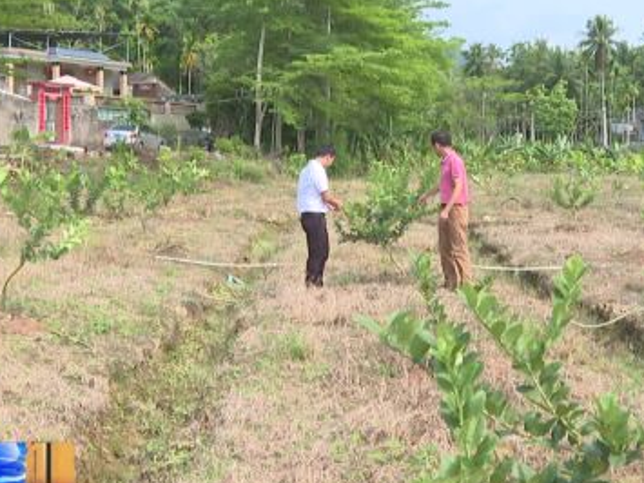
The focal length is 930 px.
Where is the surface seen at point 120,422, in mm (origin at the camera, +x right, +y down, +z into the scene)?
(-1202, 1084, 5758)

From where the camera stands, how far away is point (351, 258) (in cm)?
1136

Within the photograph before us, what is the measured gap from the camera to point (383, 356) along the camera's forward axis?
6.28 meters

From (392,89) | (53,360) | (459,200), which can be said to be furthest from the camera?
(392,89)

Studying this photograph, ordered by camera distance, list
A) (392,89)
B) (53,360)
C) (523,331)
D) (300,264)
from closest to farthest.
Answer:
(523,331) → (53,360) → (300,264) → (392,89)

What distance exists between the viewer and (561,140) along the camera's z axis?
3554 cm

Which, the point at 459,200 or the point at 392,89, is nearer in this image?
the point at 459,200

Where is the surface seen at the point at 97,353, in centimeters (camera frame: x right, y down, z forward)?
(-158, 79, 678)

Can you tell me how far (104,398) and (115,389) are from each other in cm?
44

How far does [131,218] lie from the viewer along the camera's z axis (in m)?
15.1

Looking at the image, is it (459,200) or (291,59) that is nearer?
(459,200)

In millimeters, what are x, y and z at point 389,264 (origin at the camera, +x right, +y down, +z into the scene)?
(775, 261, 10699)

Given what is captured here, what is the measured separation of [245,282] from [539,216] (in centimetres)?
758

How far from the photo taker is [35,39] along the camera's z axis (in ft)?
151

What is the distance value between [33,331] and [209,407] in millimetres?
2043

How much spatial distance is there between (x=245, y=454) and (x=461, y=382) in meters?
2.10

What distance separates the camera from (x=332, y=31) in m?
30.0

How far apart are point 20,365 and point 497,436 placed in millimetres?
4092

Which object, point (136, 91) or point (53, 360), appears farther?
point (136, 91)

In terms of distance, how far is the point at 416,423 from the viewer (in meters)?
4.99

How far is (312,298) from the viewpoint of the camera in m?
8.30

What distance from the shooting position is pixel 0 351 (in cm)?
638

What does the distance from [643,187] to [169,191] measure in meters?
14.0
